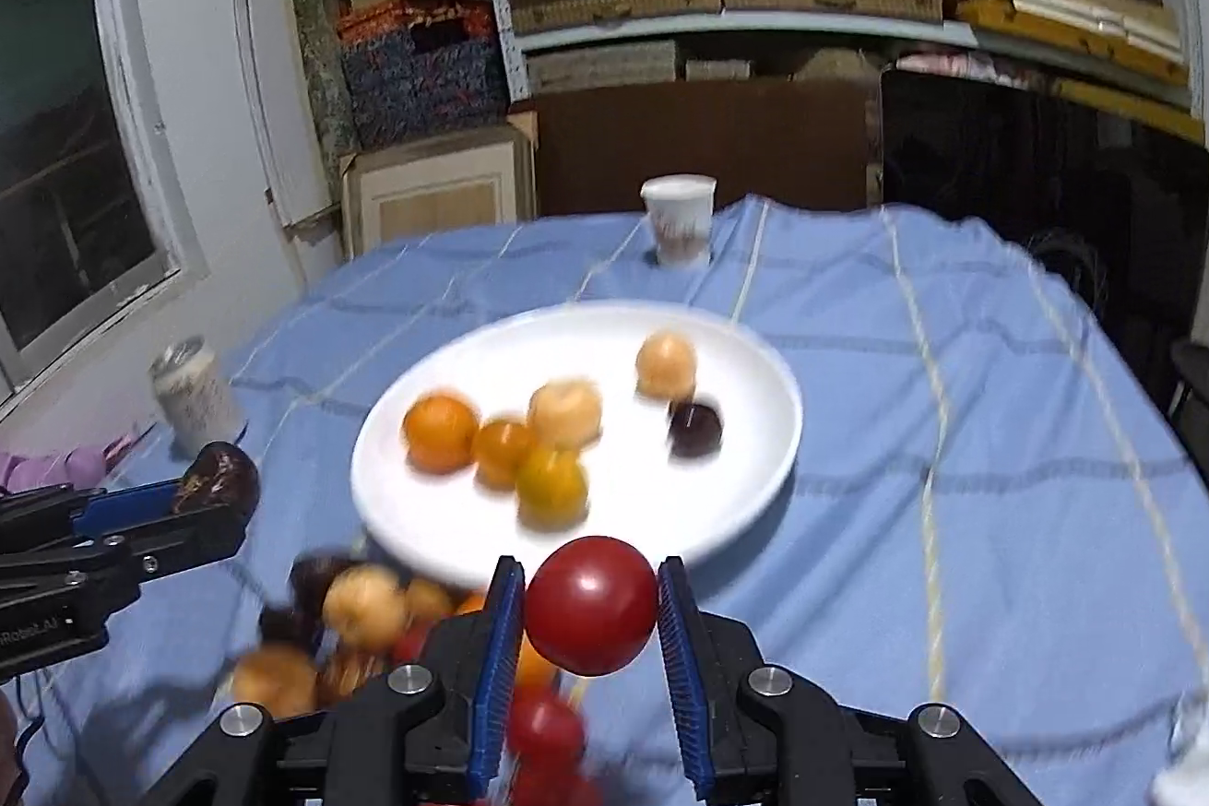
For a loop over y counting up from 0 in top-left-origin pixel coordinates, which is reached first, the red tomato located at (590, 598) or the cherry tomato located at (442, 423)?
the cherry tomato
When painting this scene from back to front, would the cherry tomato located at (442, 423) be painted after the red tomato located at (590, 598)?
no
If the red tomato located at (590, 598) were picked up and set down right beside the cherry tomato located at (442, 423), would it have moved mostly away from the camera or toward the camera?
away from the camera
